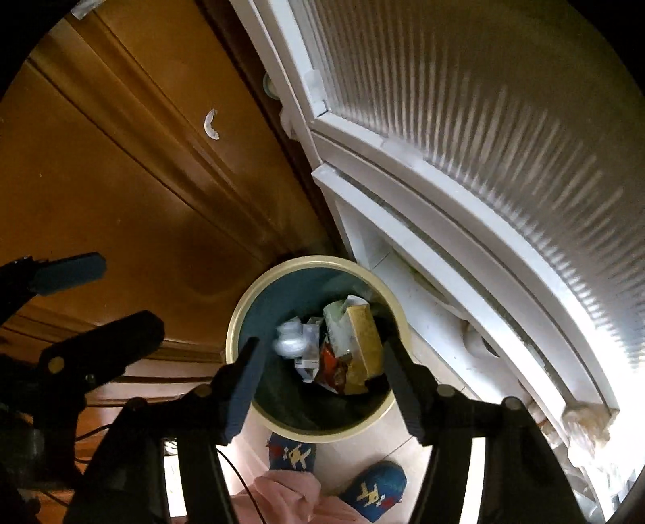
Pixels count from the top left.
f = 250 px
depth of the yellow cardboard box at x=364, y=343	358 millimeters.
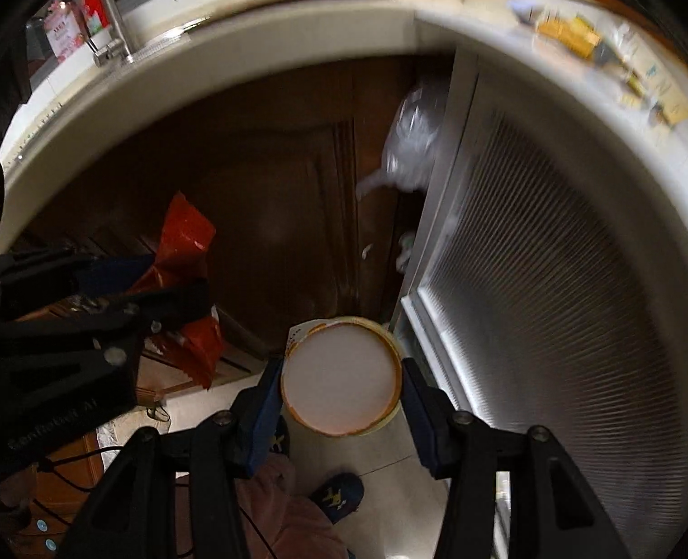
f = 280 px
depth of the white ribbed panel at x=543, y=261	140 millimeters.
